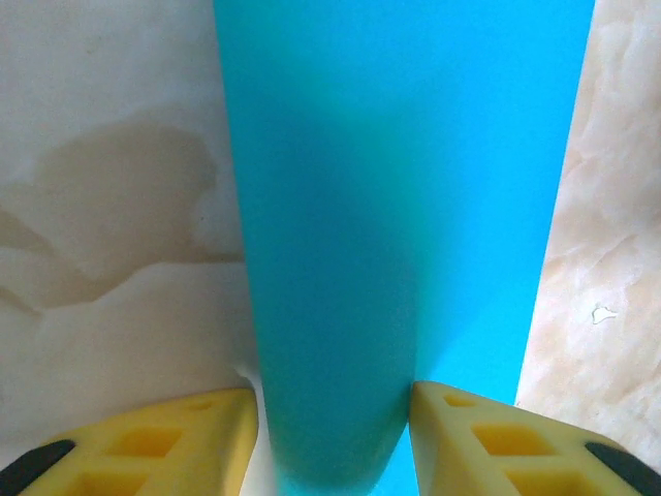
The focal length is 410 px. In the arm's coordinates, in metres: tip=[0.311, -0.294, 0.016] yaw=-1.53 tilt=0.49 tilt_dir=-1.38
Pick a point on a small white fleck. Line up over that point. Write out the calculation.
Small white fleck: at (600, 314)
Spot straight below the gripper: (327, 399)
Error right in the image ~ 0.113 m
Error up in the image ~ -0.009 m (measured parallel to the ground, though from here the point appears above the landing spot)
Image right, in the arm's axes = (cos(yaw), sin(yaw)) = (cos(-1.53), sin(-1.53)) = (0.041, -0.999)
Image up, in the arm's axes = (-sin(yaw), cos(yaw)) = (0.999, 0.041)
Move = error right * image right + error up * image up = 0.113 * (0.041, -0.999) + (-0.009) * (0.999, 0.041) = (-0.004, -0.113) m
New position = tip + move = (0.311, -0.294) + (-0.004, -0.113) = (0.307, -0.407) m
Distance to move = sqrt((-0.004)**2 + (-0.113)**2) = 0.113 m
Lined up to begin with (within 0.02 m)? 0.113 >= 0.02, so no
